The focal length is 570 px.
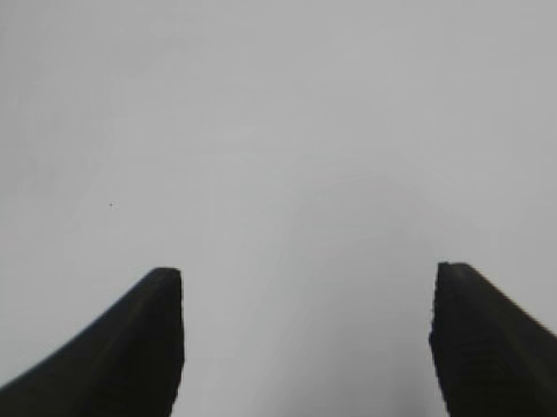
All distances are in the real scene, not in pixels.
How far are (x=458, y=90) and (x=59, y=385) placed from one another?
1.499 feet

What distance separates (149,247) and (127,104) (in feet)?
0.471

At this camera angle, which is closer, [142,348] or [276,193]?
[142,348]

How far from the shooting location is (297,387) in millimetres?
348

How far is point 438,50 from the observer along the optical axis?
508mm

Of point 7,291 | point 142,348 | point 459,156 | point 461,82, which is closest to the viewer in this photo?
point 142,348

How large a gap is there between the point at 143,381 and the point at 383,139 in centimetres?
38.0

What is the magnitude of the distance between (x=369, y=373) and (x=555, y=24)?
38.5cm

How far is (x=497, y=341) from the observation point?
0.086m

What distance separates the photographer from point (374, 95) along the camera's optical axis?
48.0 cm

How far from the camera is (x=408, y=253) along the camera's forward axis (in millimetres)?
394

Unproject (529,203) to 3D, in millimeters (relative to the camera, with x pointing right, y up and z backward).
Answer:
(187, 3, -412)

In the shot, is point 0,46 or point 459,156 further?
point 0,46

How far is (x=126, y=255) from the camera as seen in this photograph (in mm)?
404

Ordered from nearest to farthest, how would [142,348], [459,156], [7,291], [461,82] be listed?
[142,348] < [7,291] < [459,156] < [461,82]

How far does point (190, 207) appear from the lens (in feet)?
1.392

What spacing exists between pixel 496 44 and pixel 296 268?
0.294 metres

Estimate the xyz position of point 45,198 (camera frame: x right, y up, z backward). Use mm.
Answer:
(-172, 8, -434)

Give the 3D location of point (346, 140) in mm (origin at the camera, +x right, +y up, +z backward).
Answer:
(55, 55, -453)

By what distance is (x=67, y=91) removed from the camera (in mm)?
495

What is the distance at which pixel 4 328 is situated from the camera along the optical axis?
379mm

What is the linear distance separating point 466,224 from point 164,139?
244 mm
